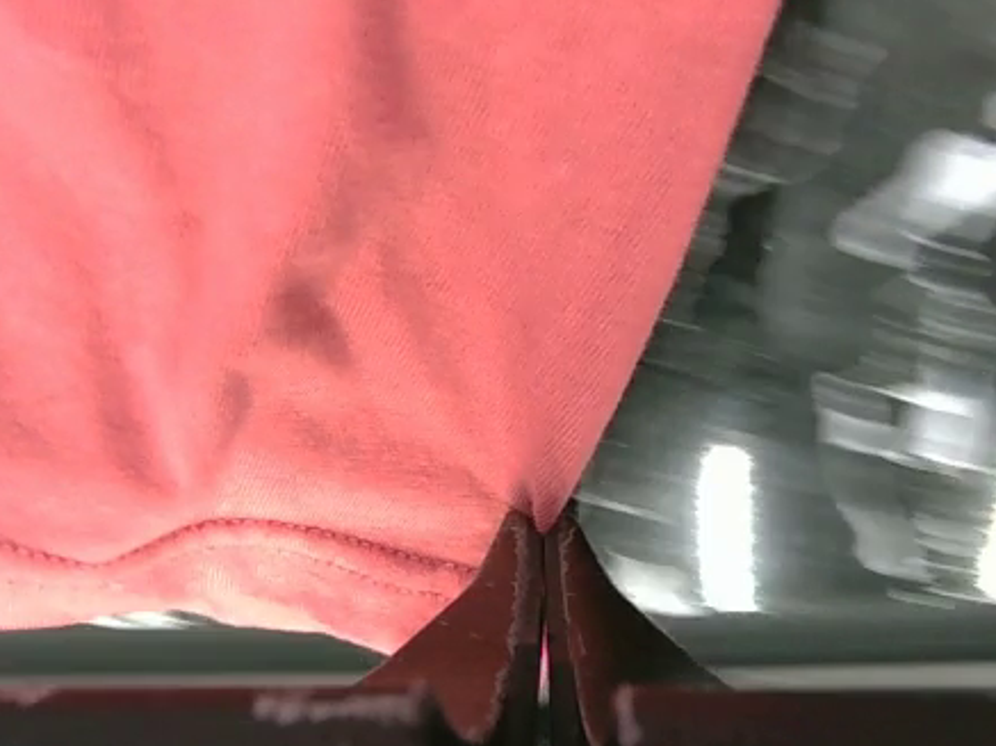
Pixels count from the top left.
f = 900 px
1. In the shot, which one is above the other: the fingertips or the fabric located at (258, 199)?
the fabric located at (258, 199)
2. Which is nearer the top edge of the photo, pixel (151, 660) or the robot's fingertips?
the robot's fingertips
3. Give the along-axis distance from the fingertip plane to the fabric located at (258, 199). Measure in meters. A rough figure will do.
0.02 m
